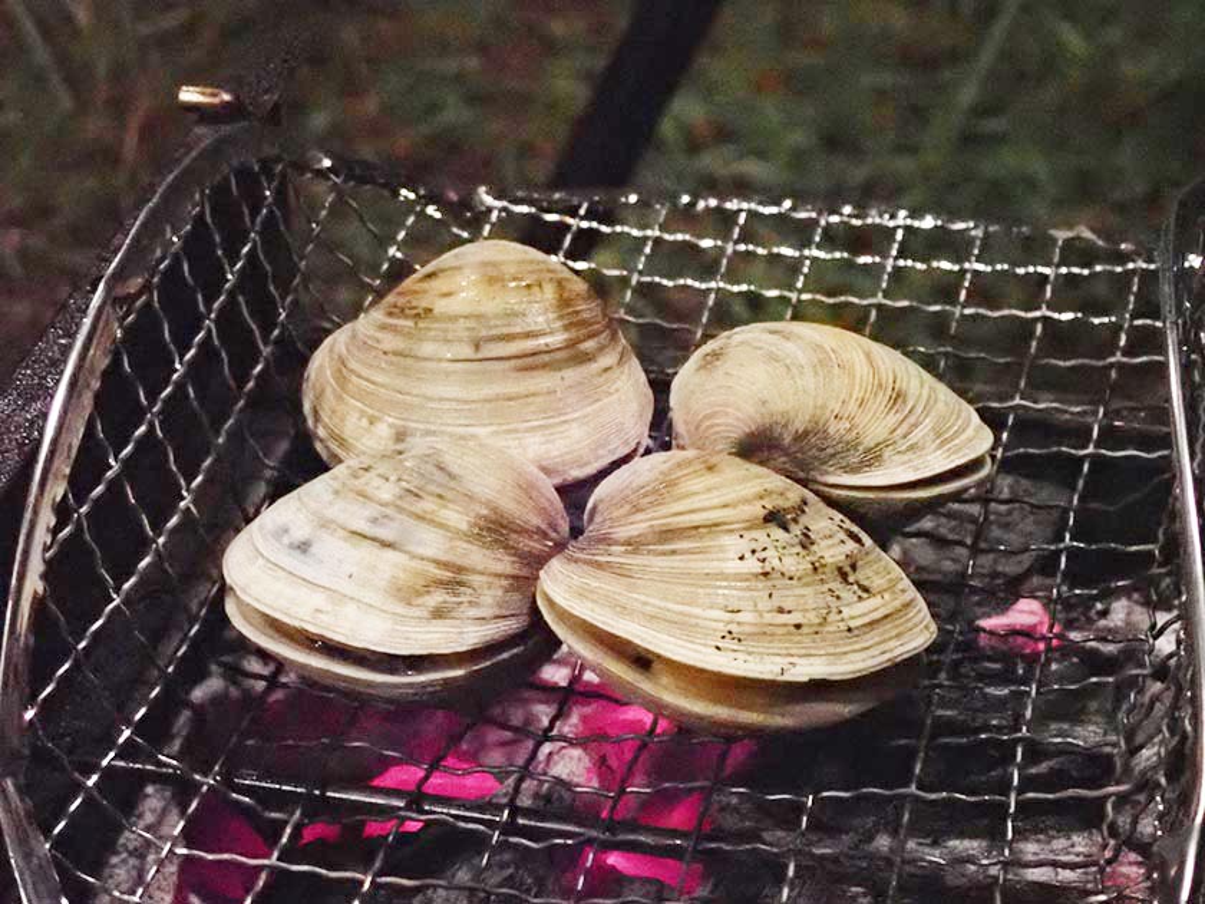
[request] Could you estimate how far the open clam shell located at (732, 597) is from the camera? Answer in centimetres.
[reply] I'd say 48.4 cm.
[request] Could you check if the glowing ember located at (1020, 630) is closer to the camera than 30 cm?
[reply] no
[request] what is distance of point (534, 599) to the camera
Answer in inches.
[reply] That's 19.8 in.
